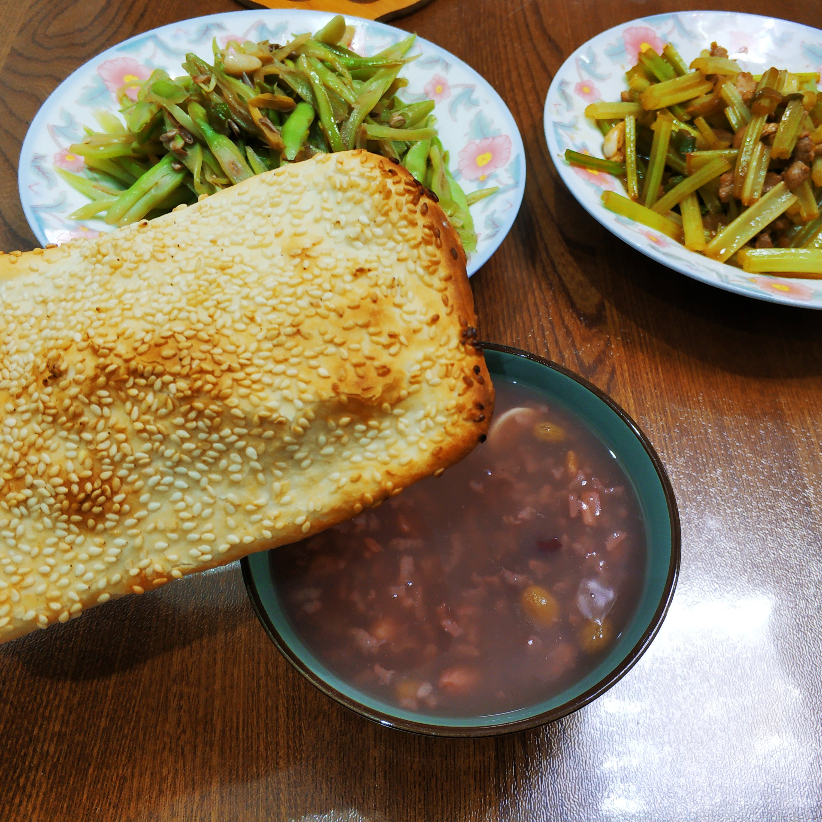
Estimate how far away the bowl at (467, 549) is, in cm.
27.3
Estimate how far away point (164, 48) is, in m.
0.372
